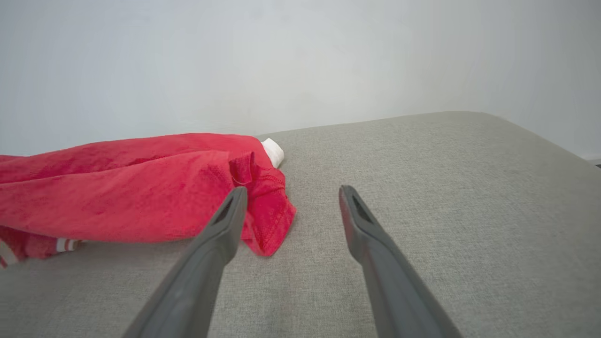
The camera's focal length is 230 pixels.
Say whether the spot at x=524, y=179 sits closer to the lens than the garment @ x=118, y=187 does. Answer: Nope
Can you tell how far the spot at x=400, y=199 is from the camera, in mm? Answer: 239 millimeters.
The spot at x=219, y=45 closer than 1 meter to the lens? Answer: Yep
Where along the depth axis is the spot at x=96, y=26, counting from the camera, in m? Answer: Roughly 0.520 meters from the viewpoint.
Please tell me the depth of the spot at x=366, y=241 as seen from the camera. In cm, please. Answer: The depth is 8.1 centimeters.
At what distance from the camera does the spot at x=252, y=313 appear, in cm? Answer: 17.0 centimeters.
